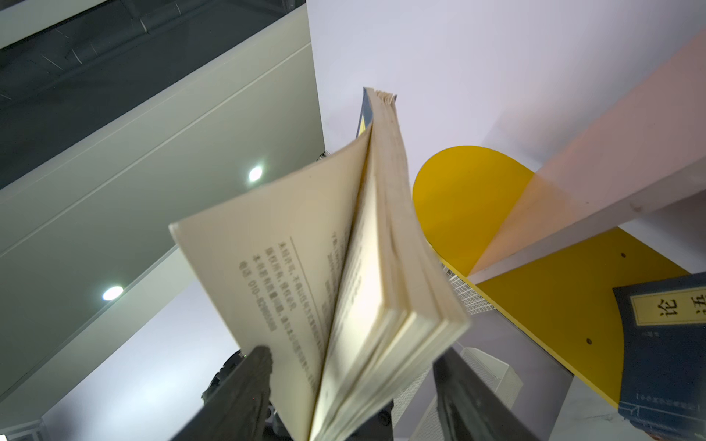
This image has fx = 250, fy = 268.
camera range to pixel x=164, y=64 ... 1480 mm
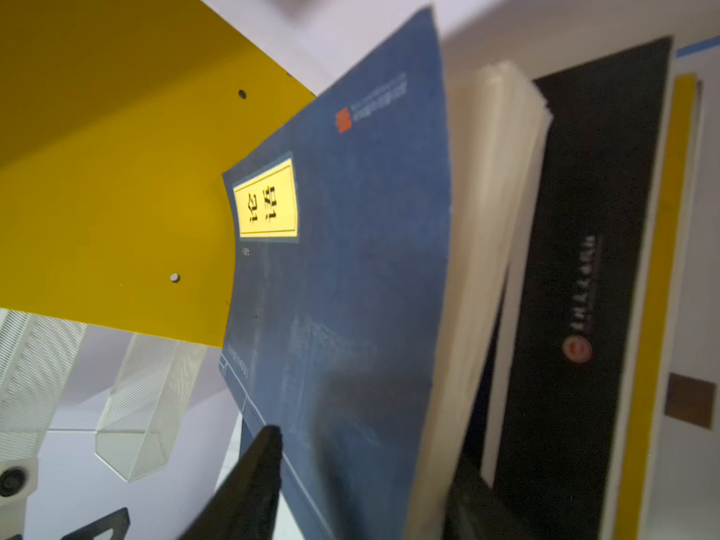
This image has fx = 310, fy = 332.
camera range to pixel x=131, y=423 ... 533 mm
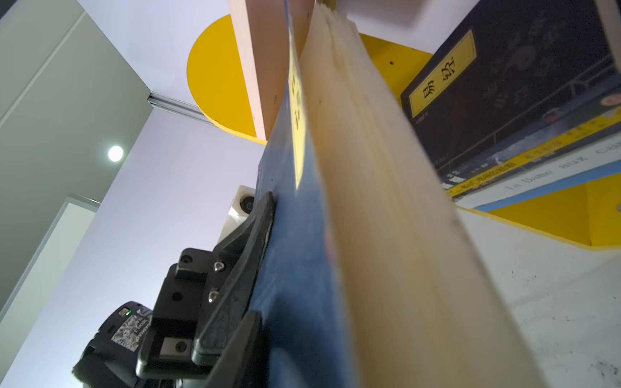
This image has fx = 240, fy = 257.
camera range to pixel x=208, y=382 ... 63 mm
